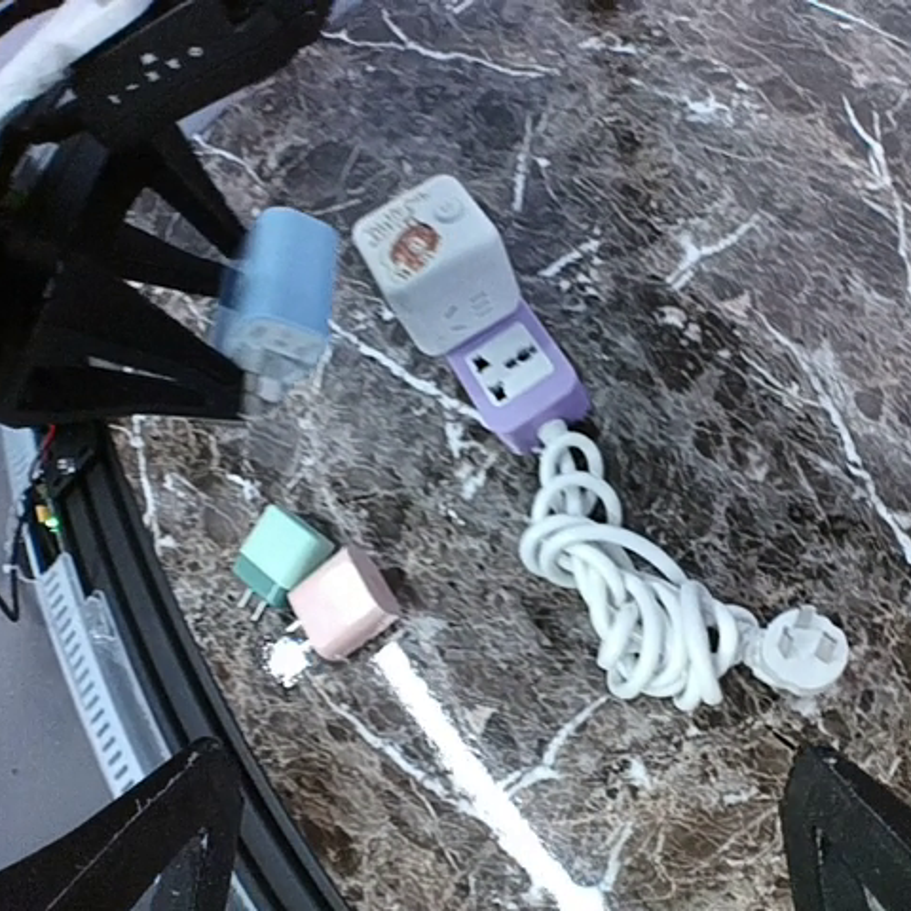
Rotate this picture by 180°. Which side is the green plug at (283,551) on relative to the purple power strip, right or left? right
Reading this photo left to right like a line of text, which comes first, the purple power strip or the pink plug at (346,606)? the pink plug
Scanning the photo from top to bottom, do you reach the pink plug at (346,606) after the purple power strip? yes
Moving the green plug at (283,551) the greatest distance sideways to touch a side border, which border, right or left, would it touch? right
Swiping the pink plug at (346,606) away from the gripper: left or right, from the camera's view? left
